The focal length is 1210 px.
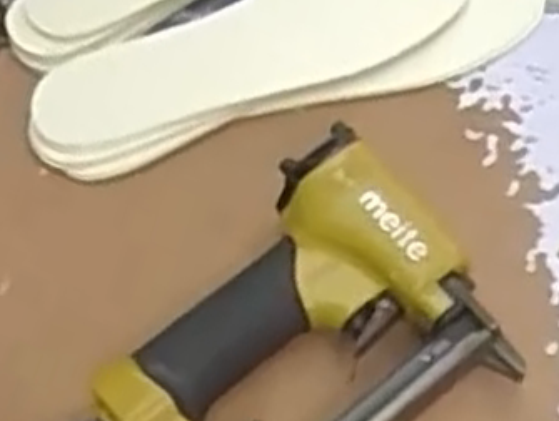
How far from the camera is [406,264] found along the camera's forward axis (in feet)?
1.753

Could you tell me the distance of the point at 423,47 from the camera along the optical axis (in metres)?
0.630

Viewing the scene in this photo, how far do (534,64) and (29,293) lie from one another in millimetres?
277

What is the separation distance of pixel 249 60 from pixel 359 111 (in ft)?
0.209

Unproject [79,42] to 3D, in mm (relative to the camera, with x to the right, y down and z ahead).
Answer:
(-106, -90, 653)

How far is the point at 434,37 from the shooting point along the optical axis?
0.633 meters

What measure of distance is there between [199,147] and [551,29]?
197mm

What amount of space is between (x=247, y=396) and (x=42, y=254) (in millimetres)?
131

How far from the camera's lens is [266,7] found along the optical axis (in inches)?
25.27

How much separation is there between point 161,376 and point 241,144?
0.133m

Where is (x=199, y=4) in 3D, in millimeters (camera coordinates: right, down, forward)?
(-43, -111, 654)

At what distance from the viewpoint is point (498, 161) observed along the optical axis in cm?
59.8

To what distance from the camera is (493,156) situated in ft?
1.965

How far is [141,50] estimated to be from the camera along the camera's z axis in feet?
2.108

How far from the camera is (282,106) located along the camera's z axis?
616mm

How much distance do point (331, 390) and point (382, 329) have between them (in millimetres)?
37

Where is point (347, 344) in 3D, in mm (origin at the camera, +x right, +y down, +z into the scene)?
(31, 60, 545)

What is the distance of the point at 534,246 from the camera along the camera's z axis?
571mm
